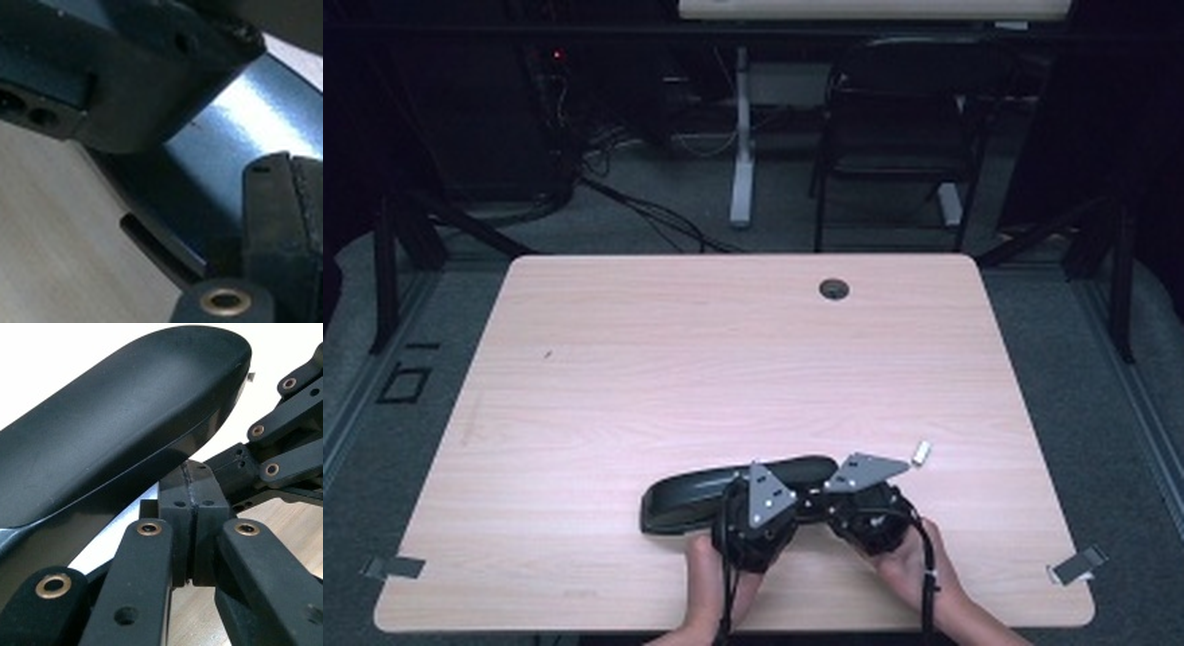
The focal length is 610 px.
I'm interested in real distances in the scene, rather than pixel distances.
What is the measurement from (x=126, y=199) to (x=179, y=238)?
1.7 centimetres

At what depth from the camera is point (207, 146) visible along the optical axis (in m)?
0.12

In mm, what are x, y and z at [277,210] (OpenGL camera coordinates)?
(16, -7, -80)

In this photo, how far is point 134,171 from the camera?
0.410 feet

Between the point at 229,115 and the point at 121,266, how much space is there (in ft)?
0.13

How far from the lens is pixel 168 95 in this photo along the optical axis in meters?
0.07

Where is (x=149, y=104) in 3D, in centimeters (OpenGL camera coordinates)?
(-0.1, 0.6, -6.9)

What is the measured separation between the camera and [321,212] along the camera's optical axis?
7.9cm

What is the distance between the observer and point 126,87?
66 millimetres

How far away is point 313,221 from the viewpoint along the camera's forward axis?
7.7 centimetres

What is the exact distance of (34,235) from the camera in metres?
0.14

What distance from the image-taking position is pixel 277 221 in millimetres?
77

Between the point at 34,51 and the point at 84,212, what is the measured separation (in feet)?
0.25

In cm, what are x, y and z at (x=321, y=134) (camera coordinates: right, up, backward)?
(3.3, 0.5, -12.2)

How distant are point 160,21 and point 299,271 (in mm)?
32

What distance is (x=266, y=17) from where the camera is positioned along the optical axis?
5.5 cm
